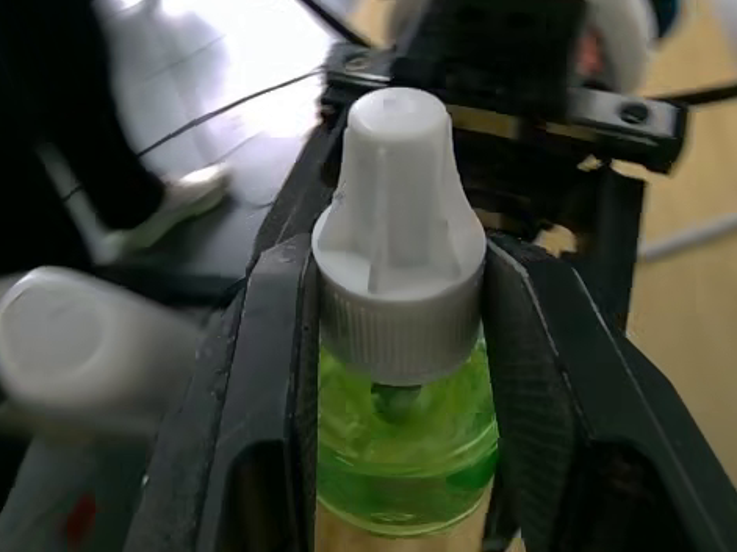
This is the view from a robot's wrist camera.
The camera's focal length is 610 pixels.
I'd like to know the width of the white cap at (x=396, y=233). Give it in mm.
Roughly 26 millimetres
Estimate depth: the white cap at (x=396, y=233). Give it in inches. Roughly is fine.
Roughly 3 inches
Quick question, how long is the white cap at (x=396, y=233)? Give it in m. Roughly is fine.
Roughly 0.05 metres
